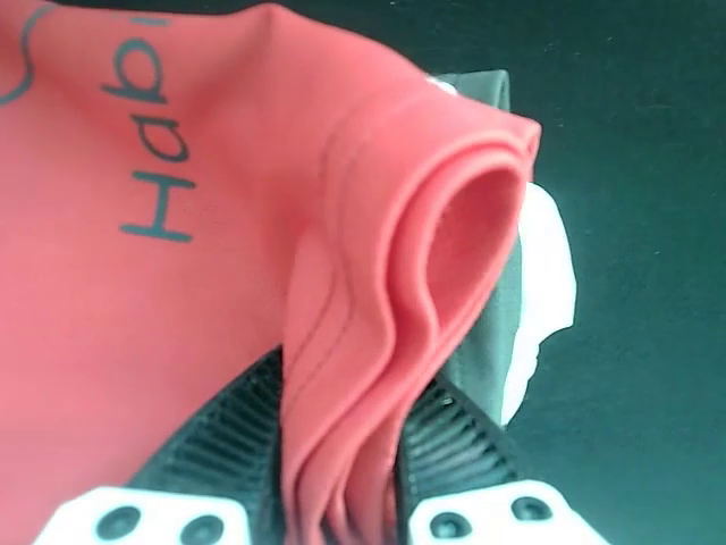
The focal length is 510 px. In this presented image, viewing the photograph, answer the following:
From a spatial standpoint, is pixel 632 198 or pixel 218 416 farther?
pixel 632 198

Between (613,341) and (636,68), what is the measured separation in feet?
0.458

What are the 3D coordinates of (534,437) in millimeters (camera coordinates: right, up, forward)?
(81, -79, 237)

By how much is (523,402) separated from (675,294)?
0.103 metres

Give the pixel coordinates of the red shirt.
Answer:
(171,227)

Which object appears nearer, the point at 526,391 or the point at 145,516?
the point at 145,516

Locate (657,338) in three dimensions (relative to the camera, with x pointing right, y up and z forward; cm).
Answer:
(15.1, -3.7, 26.0)

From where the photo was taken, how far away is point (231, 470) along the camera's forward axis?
0.283ft

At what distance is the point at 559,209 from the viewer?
0.246 m

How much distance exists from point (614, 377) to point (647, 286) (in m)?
0.049

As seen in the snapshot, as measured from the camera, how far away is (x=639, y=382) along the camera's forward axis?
0.256 m

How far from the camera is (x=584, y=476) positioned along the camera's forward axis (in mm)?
244

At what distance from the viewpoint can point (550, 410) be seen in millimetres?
240

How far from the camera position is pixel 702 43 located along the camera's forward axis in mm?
280

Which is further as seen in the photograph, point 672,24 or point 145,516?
point 672,24

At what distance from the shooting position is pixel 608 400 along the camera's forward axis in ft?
0.820

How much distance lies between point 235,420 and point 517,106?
0.670 ft

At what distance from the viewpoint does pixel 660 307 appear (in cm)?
26.2
